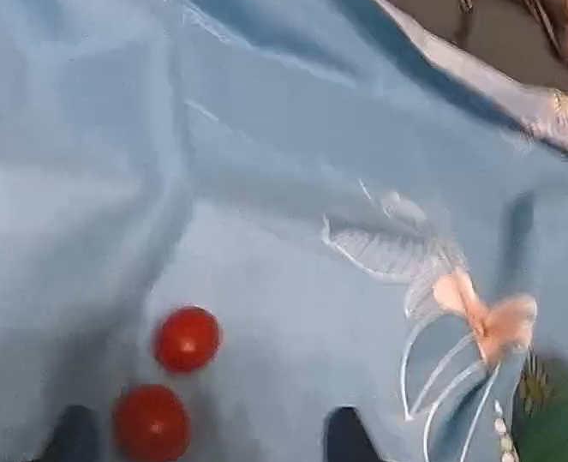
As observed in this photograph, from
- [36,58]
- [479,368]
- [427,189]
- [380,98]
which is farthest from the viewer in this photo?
[380,98]

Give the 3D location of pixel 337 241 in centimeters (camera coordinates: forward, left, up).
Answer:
(28.2, -2.9, -0.5)

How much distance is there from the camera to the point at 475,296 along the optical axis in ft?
1.200

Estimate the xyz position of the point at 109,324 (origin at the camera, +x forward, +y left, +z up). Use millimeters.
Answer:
(194, 68, -36)

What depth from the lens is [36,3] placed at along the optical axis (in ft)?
1.031

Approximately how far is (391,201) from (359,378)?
0.567ft

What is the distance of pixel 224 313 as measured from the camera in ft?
0.790

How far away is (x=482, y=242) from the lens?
1.415 feet

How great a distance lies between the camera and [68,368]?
17.5 centimetres

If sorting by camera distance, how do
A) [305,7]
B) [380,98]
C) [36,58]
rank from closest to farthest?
1. [36,58]
2. [305,7]
3. [380,98]

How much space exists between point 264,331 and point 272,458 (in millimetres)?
62

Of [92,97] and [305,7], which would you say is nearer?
[92,97]

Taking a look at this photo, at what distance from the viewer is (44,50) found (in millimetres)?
306

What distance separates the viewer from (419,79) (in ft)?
1.864

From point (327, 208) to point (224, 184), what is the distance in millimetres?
79

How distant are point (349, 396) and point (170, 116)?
16.9 cm

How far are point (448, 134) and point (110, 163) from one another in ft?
1.438

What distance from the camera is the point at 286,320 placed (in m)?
0.254

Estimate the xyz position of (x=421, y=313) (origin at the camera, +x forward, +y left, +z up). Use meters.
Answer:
(0.294, -0.080, -0.046)

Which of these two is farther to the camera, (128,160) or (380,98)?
(380,98)

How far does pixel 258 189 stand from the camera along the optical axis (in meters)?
0.308

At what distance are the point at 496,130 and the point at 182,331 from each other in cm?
53.3
